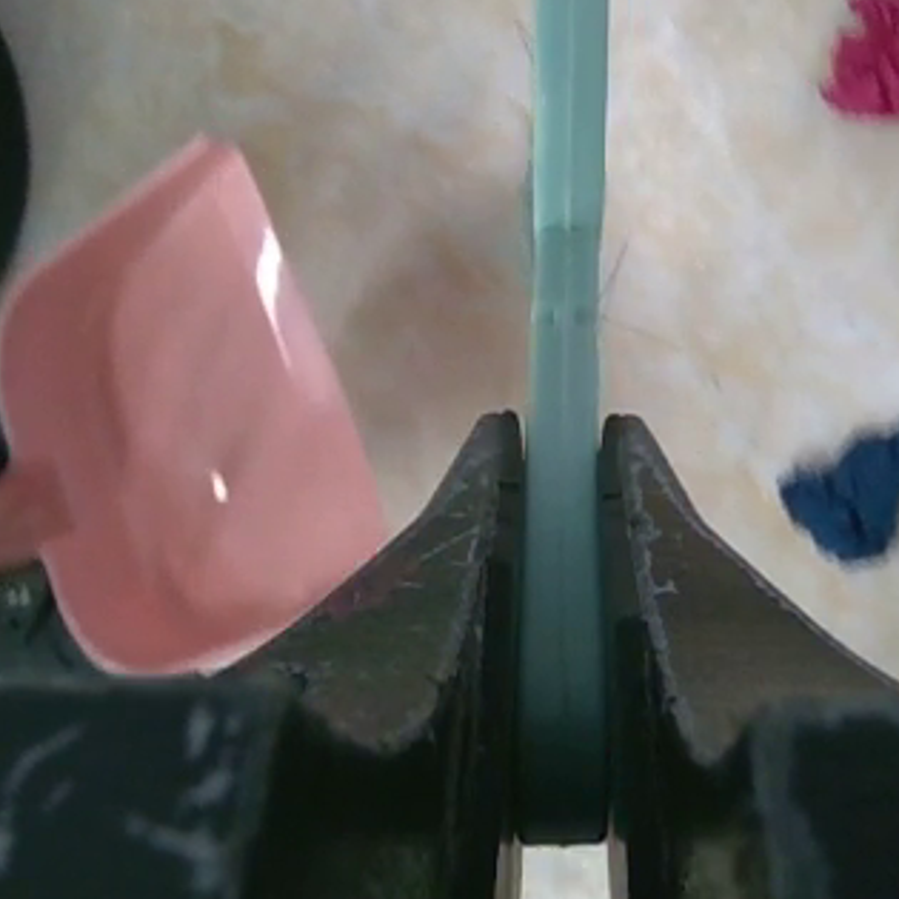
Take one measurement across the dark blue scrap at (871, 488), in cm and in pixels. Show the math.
Real span ≈ 2.7 cm
Opposite edges: (849, 447), (895, 533)
Span in the image = √((895 - 849)² + (533 - 447)²) = 98 px
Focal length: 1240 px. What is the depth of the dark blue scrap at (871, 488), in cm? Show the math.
Depth = focal length × real span / span in the image = 1240 × 2.7 / 98 = 34.2 cm
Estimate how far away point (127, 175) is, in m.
0.536
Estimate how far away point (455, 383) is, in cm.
44.2
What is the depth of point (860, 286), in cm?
35.3
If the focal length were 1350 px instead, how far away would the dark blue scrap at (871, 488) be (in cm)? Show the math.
Depth = focal length × real span / span in the image = 1350 × 2.7 / 98 = 37.2 cm
